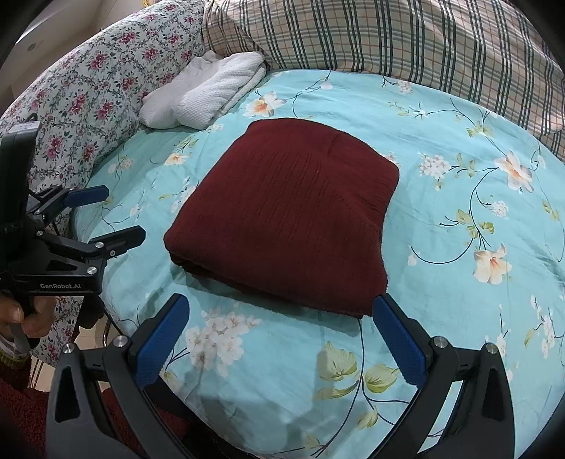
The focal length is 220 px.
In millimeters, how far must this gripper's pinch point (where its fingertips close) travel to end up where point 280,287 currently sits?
55

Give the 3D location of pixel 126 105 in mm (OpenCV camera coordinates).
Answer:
(-432, -359, 417)

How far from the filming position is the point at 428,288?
0.190m

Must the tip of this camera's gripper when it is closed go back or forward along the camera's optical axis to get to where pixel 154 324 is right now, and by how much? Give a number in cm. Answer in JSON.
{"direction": "back", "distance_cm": 4.9}

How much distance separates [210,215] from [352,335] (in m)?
0.183

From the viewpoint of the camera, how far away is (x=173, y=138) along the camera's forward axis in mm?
484

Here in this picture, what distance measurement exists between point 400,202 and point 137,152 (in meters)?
0.624

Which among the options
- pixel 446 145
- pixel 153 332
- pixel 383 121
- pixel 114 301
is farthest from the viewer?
pixel 383 121

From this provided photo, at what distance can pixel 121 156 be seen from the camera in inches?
18.45

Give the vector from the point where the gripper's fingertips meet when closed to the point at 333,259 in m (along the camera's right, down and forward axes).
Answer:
(0.044, -0.014, 0.049)

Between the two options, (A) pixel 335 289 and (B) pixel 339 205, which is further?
(B) pixel 339 205

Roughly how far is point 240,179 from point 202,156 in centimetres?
21.2

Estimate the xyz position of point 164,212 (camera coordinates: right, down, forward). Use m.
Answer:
(-0.194, -0.035, 0.327)

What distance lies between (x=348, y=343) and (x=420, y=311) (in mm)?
82

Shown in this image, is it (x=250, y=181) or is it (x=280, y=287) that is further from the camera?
(x=250, y=181)

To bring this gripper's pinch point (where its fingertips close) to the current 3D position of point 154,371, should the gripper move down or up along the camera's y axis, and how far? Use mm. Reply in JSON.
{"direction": "down", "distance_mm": 23}

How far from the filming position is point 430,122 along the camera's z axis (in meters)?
0.319

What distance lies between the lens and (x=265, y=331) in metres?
0.198

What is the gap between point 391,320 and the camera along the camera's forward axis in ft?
0.294

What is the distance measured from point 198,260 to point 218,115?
44.6cm

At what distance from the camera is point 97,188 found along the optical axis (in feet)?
0.590

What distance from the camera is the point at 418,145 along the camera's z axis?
1.022ft

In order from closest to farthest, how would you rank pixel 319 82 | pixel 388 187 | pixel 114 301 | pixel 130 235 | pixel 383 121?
1. pixel 130 235
2. pixel 388 187
3. pixel 114 301
4. pixel 383 121
5. pixel 319 82

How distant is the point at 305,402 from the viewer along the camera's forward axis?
154 millimetres

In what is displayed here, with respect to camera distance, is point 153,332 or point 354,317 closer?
point 153,332

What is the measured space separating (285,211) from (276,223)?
0.015 m

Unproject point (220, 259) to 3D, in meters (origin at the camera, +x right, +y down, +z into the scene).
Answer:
(-0.055, 0.024, 0.195)
